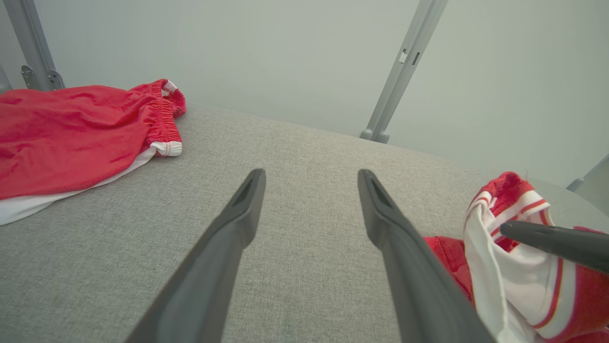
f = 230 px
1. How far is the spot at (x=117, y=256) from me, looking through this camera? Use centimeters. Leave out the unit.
17.0
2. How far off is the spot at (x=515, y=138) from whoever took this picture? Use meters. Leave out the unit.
0.784
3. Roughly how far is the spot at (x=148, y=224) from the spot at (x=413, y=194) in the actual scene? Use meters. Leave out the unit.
0.308
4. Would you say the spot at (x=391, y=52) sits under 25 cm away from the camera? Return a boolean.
false
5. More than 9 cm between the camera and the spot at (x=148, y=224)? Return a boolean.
true
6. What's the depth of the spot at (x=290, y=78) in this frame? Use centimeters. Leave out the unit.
65.8
